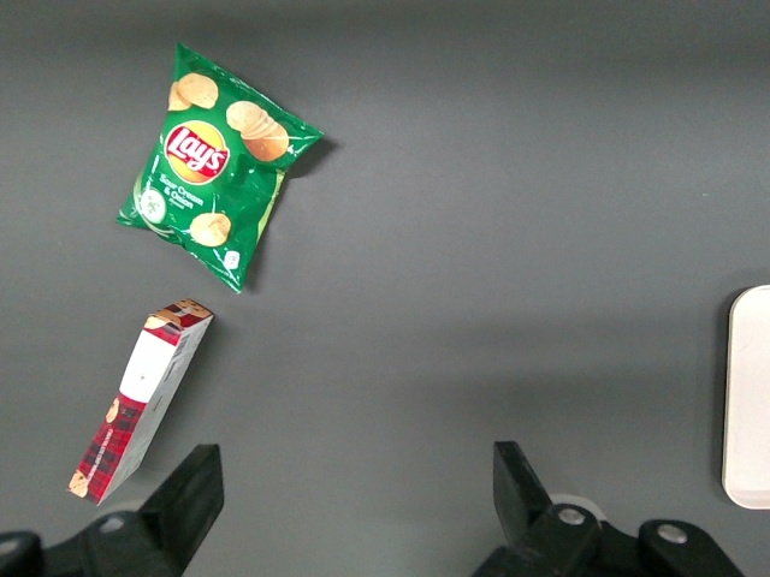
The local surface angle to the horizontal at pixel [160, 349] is 9 deg.
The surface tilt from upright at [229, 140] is 74 deg.
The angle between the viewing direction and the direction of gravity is 10 deg.
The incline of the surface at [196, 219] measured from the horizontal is 17 deg.
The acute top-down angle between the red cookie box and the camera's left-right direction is 61 deg.
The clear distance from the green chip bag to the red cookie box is 4.7cm.
